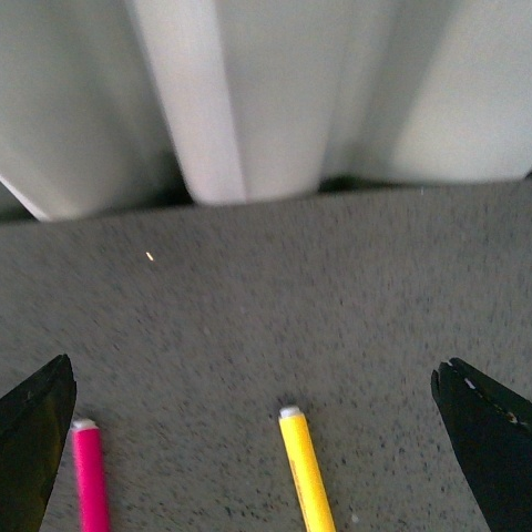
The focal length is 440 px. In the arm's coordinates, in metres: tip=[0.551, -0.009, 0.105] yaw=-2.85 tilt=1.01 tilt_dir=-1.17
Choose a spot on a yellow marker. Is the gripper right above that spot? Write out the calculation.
Yellow marker: at (304, 472)
Spot straight below the gripper: (275, 451)
Offset right in the picture ≈ 0.016 m
Offset up in the picture ≈ -0.012 m
Picture right, in the arm's axes = (cos(yaw), sin(yaw)) = (cos(-2.85), sin(-2.85)) = (-0.958, -0.287)
Picture up, in the arm's axes = (-sin(yaw), cos(yaw)) = (0.287, -0.958)
Move = offset right * picture right + offset up * picture up = 0.016 * (-0.958, -0.287) + (-0.012) * (0.287, -0.958) = (-0.019, 0.007) m
New position = tip + move = (0.551, -0.009) + (-0.019, 0.007) = (0.532, -0.002) m
Length of the move = sqrt((-0.019)^2 + 0.007^2) = 0.02025 m
Lined up (within 0.02 m)? 0.02025 >= 0.02, so no
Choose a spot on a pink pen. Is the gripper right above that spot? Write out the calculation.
Pink pen: at (91, 477)
Spot straight below the gripper: (275, 451)
Offset right in the picture ≈ -0.111 m
Offset up in the picture ≈ -0.015 m
Picture right, in the arm's axes = (cos(yaw), sin(yaw)) = (cos(-2.85), sin(-2.85)) = (-0.958, -0.287)
Picture up, in the arm's axes = (-sin(yaw), cos(yaw)) = (0.287, -0.958)
Move = offset right * picture right + offset up * picture up = -0.111 * (-0.958, -0.287) + (-0.015) * (0.287, -0.958) = (0.102, 0.046) m
New position = tip + move = (0.551, -0.009) + (0.102, 0.046) = (0.653, 0.037) m
Length of the move = sqrt(0.102^2 + 0.046^2) = 0.112 m
Lined up (within 0.02 m)? 0.112 >= 0.02, so no
